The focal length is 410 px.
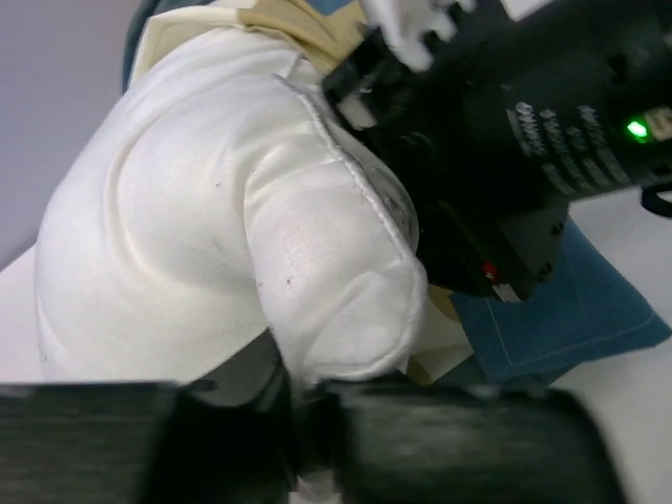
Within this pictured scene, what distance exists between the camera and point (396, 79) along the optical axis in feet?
0.35

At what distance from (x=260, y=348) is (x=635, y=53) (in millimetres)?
104

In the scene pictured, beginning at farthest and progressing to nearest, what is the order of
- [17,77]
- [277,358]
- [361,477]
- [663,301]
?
[17,77] → [663,301] → [277,358] → [361,477]

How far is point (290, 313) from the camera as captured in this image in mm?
95

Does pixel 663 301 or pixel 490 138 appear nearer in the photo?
pixel 490 138

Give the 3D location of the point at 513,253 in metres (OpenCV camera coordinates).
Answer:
(0.055, -0.002, 0.124)

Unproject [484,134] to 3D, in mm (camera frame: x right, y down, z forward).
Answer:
(41, -33, 110)

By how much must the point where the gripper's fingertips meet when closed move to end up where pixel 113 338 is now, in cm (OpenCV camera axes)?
(-7.6, 1.2, 0.3)

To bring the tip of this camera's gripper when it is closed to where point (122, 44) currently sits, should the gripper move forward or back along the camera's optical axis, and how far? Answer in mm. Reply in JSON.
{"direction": "forward", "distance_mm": 372}

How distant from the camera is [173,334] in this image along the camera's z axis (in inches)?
5.69

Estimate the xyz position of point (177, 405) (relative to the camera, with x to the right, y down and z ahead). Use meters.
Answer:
(-0.012, 0.012, 0.033)

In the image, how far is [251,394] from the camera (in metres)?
0.07

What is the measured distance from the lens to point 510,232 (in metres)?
0.12

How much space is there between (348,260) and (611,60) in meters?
0.07

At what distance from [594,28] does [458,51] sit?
0.03 m

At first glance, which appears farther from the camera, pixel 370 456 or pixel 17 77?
pixel 17 77

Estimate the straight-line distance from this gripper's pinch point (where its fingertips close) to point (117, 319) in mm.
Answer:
74

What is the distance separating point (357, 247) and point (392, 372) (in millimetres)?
29

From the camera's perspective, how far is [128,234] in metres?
0.15

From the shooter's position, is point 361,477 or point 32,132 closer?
point 361,477

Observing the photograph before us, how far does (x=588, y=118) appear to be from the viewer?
9.3cm

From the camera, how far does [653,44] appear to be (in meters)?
0.09

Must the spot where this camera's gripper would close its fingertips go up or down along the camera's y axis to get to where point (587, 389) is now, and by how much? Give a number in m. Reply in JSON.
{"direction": "down", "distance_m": 0.085}

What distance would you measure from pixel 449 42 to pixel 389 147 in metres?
0.03

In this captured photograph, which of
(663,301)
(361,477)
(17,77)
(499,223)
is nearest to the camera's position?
(361,477)

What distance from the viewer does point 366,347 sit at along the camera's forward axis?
84mm
